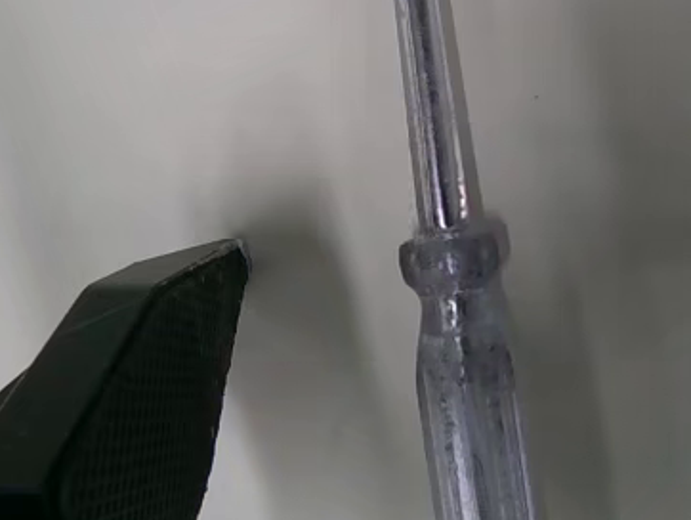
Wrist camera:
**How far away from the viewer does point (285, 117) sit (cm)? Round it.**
10

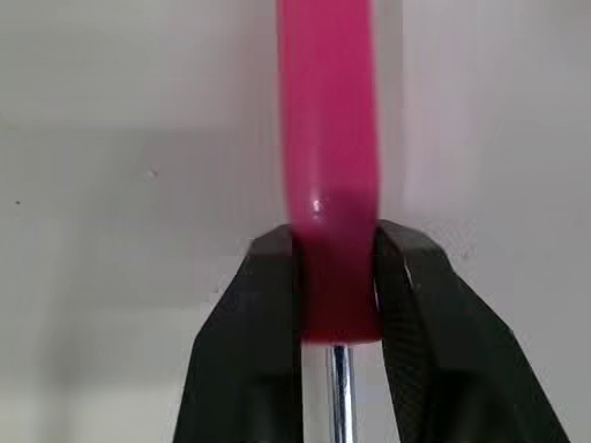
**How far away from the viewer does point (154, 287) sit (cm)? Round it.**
10

